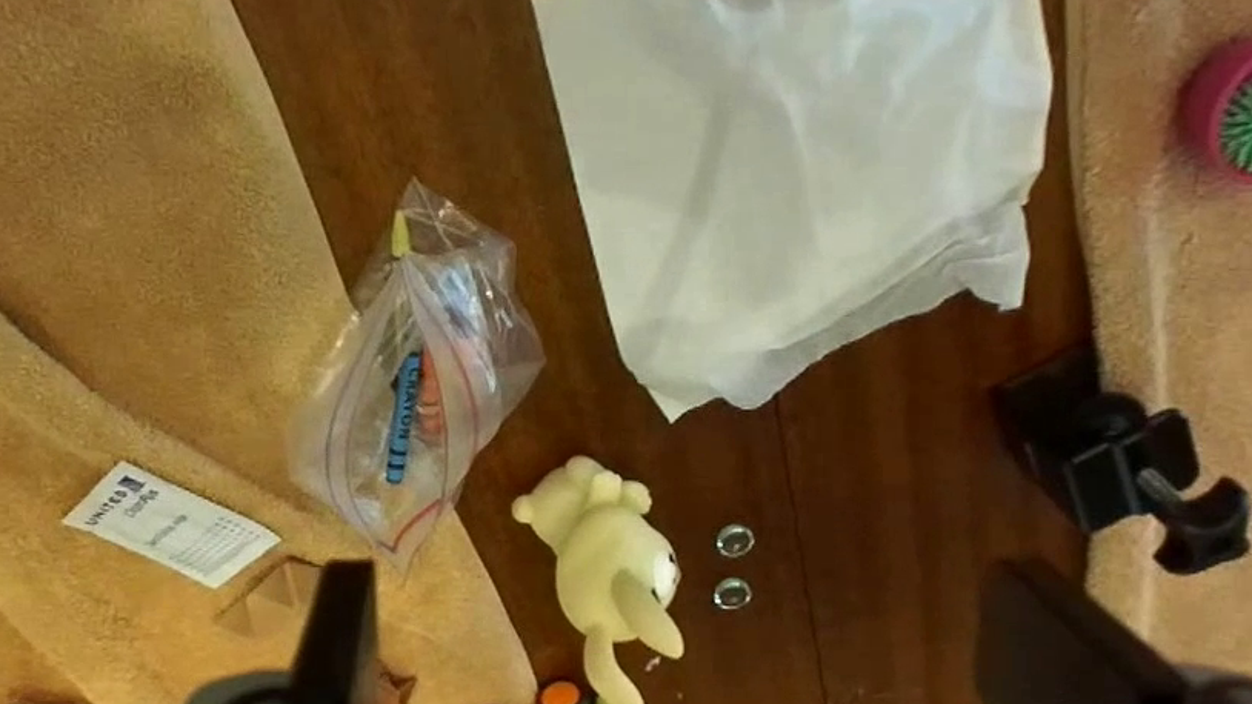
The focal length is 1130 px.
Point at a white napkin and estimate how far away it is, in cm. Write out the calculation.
Pixel: (803, 105)
Edge pixels: (584, 213), (1048, 101)
Apparent size = √((1048 - 584)² + (213 - 101)²) = 477 px
Actual size ≈ 19.1 cm
Distance = focal length × actual size / apparent size = 1130 × 19.1 / 477 = 45.2 cm
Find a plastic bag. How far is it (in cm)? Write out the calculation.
Pixel: (392, 381)
Edge pixels: (349, 522), (496, 233)
Apparent size = √((496 - 349)² + (522 - 233)²) = 324 px
Actual size ≈ 13.6 cm
Distance = focal length × actual size / apparent size = 1130 × 13.6 / 324 = 47.4 cm
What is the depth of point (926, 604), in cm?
62.6
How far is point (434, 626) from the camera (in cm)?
57.0
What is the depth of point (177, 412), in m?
0.502
